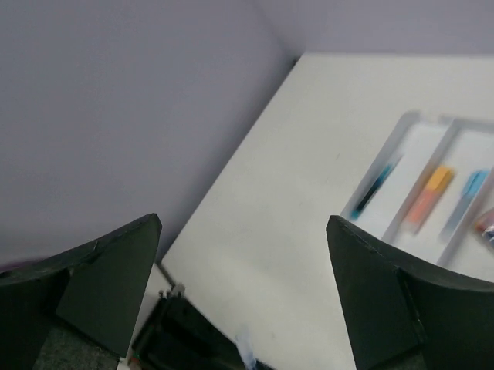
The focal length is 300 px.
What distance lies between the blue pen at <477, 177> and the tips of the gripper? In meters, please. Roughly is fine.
Roughly 0.43 m

